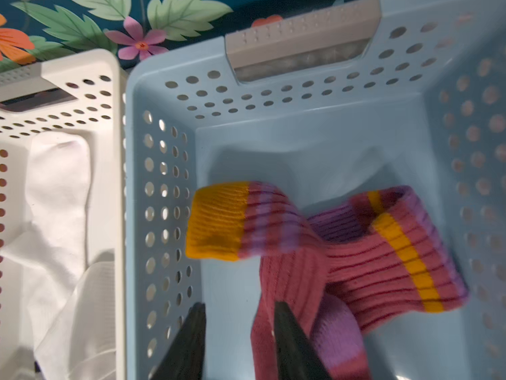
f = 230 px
how far ahead of the gripper tips is the blue basket at pixel (x=302, y=150) along its axis
A) 20.9 cm
B) 62.5 cm
C) 12.1 cm
D) 36.2 cm
Answer: C
What left-right and up-down translation of the end effector aligns it with the blue basket at pixel (x=302, y=150), leaving depth alone?
A) 5.7 cm to the left, 2.8 cm up
B) 5.7 cm to the right, 2.8 cm down
C) 5.7 cm to the right, 2.8 cm up
D) 5.7 cm to the left, 2.8 cm down
Answer: C
